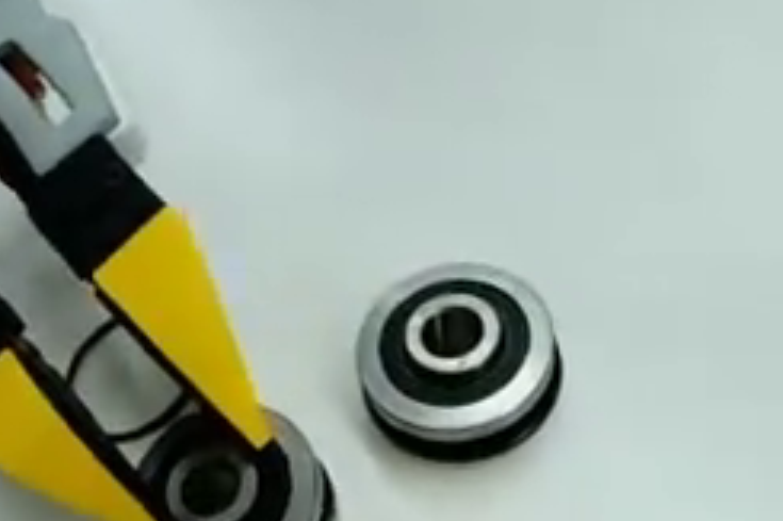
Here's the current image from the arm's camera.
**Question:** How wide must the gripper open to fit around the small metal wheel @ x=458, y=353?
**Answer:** It measures about 4.0 cm.

